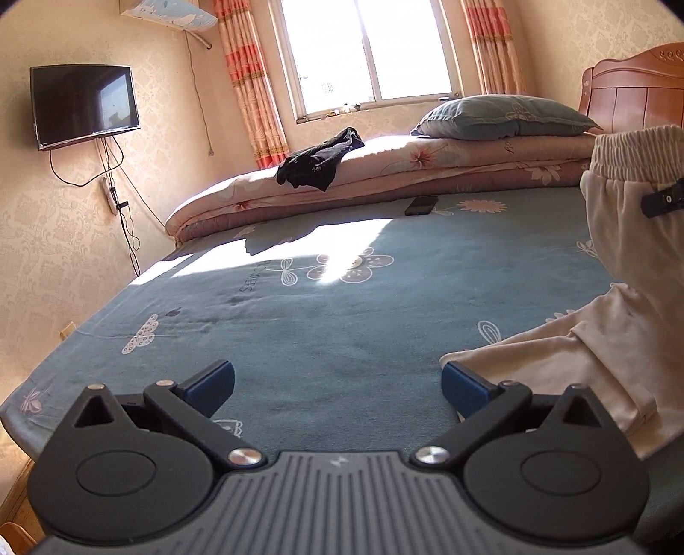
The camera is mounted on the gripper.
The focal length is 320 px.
From the camera's point of view, which is nearer: the spot at pixel (225, 105) or the dark phone near (421, 205)?
=> the dark phone near (421, 205)
In terms of distance from the camera, does the blue floral sheet near (342, 324) exceed the spot at pixel (579, 185)?
=> no
How far are the spot at pixel (162, 390) and the spot at pixel (558, 67) from each other?
=> roughly 103.5 inches
Say the depth of the spot at pixel (162, 390).
=> roughly 3.3 inches
what is distance of the spot at pixel (169, 120) to the camera
=> roughly 68.9 inches
Where along the depth axis is the spot at pixel (346, 202), counting from the camera?
=> roughly 41.7 inches
The spot at pixel (388, 242) or the spot at pixel (558, 67), farther from camera?
=> the spot at pixel (558, 67)
